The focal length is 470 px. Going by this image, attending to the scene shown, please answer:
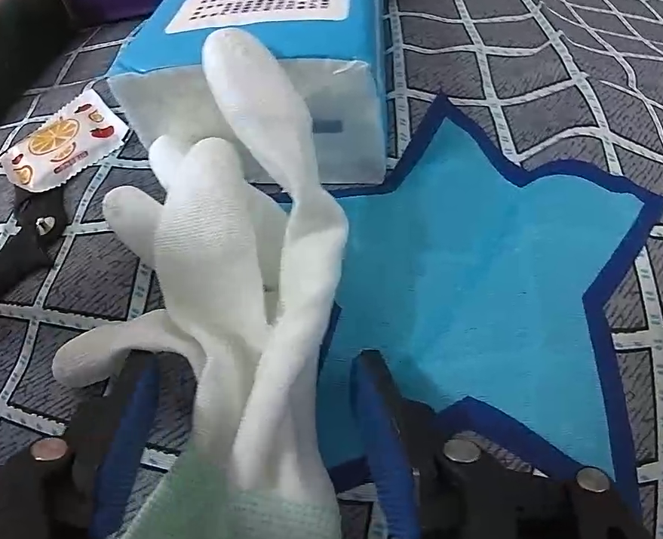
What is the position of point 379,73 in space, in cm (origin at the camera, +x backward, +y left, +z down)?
(-13.2, -1.6, -5.9)

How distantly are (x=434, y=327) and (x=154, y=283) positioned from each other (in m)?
0.090

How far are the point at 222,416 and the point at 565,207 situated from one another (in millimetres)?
124

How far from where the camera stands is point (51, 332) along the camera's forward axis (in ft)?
0.461

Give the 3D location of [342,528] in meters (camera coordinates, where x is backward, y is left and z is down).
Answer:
(-0.103, -0.005, 0.064)

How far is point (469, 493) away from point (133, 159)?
18.3 centimetres

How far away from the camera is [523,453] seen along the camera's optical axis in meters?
0.107

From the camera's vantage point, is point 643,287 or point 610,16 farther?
point 610,16

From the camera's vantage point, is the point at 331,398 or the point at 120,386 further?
the point at 331,398

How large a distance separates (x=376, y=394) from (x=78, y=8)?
1.090ft

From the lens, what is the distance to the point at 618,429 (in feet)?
0.350

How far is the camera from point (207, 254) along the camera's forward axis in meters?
0.115

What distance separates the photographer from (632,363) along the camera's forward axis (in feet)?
0.378

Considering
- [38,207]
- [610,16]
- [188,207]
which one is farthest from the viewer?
[610,16]

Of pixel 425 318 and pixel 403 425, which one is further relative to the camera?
pixel 425 318

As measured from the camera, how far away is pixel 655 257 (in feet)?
0.430

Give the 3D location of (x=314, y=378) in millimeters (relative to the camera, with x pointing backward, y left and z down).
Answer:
(-109, 4, 26)

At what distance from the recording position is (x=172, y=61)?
13.0 centimetres

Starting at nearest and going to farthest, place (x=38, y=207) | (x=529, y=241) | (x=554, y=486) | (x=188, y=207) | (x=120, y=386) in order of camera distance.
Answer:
(x=554, y=486), (x=120, y=386), (x=188, y=207), (x=529, y=241), (x=38, y=207)

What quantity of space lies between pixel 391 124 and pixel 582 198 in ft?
0.267

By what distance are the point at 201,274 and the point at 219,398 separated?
0.032 metres

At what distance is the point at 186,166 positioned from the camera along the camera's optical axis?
0.122 meters

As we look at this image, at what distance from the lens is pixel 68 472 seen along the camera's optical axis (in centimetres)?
6.7
